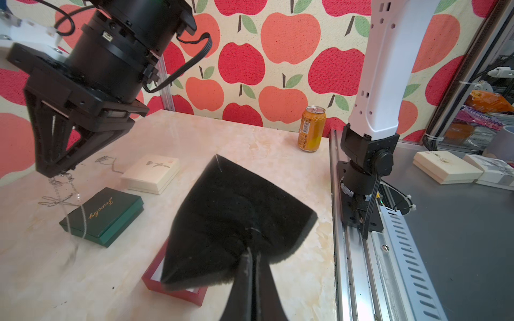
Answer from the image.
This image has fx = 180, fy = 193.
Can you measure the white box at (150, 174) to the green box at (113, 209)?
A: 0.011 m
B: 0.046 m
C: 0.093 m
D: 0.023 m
C

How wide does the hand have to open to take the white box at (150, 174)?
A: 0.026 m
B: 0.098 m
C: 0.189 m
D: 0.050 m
B

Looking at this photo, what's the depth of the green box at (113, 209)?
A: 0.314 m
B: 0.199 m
A

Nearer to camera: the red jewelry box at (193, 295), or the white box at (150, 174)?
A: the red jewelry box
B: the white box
A

